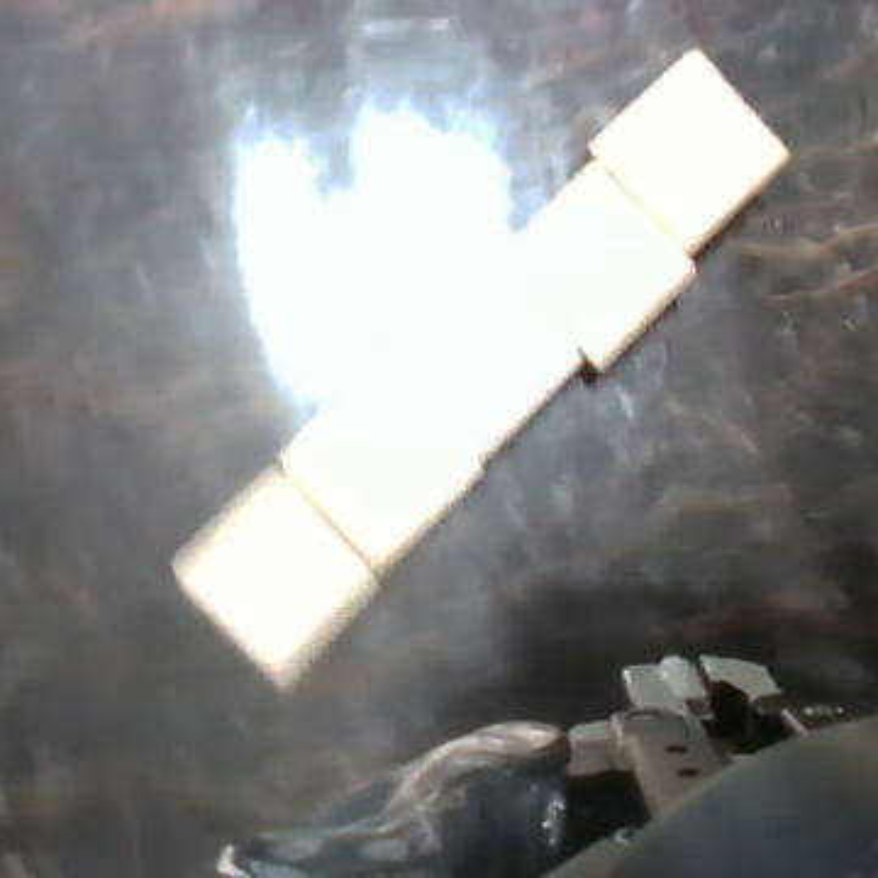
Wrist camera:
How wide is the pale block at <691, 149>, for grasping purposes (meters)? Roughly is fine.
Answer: 0.05 m
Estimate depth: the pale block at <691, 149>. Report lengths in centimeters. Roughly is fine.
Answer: 37 cm
